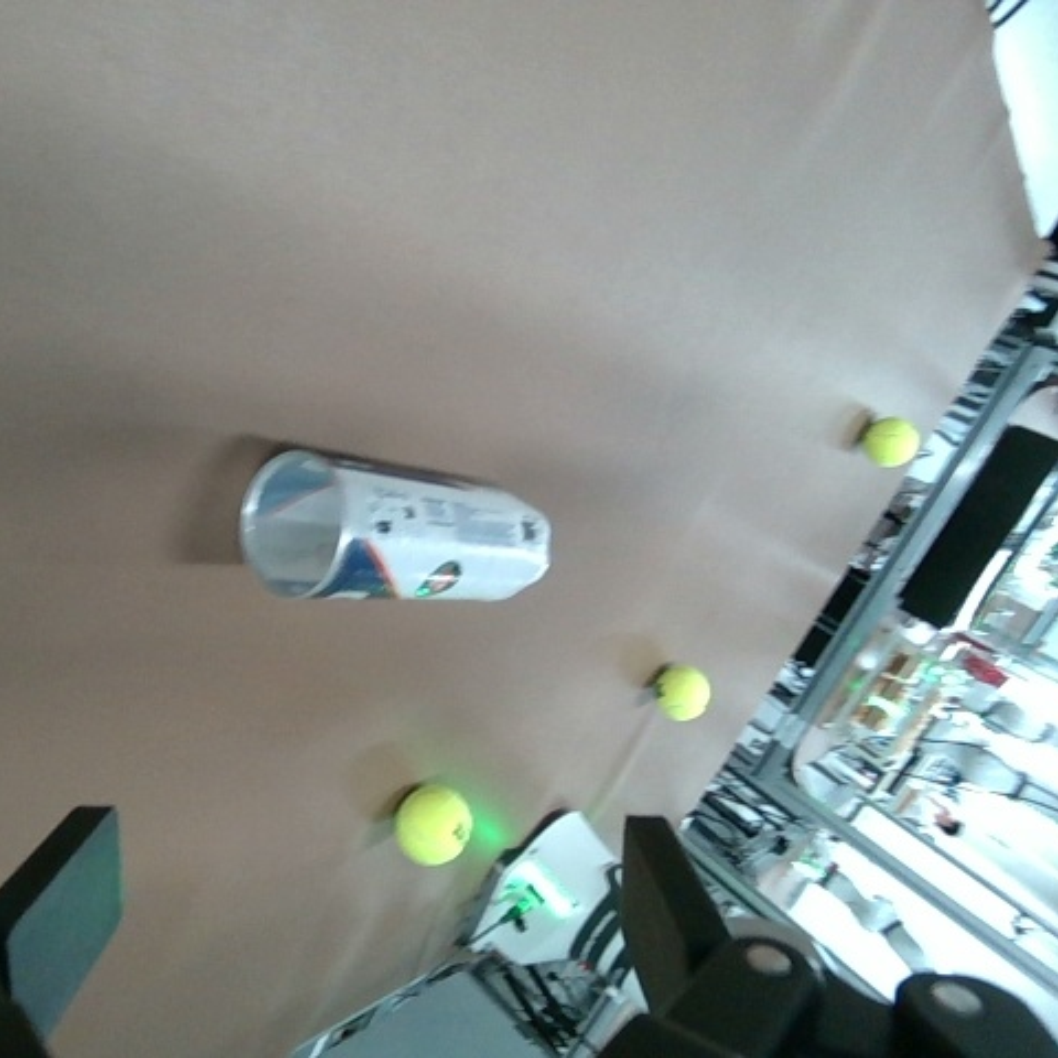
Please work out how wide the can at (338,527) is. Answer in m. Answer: The estimated width of the can at (338,527) is 0.071 meters.
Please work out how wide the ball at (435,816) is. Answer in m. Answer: The estimated width of the ball at (435,816) is 0.066 meters.
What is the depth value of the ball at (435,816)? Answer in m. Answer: Measured from the camera, the ball at (435,816) is 0.743 meters away.
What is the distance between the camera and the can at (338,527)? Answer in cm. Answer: The can at (338,527) sits 42.5 centimeters from the camera.
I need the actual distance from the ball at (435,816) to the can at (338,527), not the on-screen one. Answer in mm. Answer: The direct distance between the ball at (435,816) and the can at (338,527) works out to 407 millimeters.
